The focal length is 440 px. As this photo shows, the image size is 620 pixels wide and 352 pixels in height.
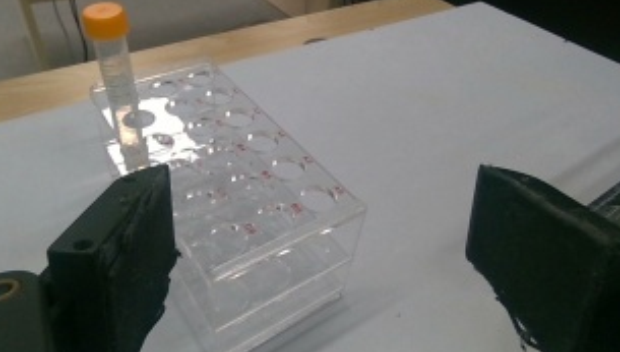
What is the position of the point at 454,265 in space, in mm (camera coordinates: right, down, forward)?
(87, 54, 274)

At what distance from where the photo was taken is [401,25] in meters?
0.53

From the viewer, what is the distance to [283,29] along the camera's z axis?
0.54 meters

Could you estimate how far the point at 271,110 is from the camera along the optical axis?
0.38 m

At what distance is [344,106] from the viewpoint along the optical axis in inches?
15.37

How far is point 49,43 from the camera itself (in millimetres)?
1713

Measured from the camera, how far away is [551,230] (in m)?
0.08

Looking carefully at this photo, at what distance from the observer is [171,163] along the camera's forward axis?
8.33 inches

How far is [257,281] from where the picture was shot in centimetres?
19.4

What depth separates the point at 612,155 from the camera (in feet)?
1.24

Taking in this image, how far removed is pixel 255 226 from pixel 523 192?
0.12 metres

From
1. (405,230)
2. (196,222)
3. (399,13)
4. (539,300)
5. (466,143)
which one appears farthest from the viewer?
(399,13)

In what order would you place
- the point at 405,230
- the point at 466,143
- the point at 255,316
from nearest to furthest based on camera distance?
the point at 255,316 → the point at 405,230 → the point at 466,143

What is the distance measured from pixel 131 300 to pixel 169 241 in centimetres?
2.0

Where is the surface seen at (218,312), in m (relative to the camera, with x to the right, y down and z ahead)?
(-0.039, 0.058, 0.183)

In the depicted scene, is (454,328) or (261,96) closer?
(454,328)

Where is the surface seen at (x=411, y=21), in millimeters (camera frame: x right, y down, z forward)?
(121, -185, 544)

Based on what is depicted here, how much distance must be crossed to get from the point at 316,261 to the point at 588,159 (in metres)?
0.28

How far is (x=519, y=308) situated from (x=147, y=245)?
0.07m

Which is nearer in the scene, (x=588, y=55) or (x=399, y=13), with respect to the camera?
(x=588, y=55)

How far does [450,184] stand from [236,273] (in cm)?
20.8

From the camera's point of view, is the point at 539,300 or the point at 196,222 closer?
the point at 539,300

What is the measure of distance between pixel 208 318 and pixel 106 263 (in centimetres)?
13.4
